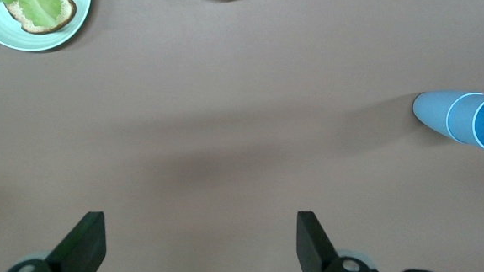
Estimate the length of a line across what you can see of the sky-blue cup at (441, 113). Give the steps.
True span ≈ 7.1 cm
Endpoints: (435, 130), (450, 90)
Apparent span = √((450 - 435)² + (130 - 90)²) = 43 px
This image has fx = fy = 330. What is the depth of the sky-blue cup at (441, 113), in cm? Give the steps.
Depth = focal length × true span / apparent span = 330 × 7.1 / 43 = 54.5 cm
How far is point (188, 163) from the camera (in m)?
0.573
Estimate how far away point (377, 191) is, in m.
0.593
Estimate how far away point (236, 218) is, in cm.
59.2
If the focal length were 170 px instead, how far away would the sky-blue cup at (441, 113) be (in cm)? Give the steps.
Depth = focal length × true span / apparent span = 170 × 7.1 / 43 = 28.1 cm
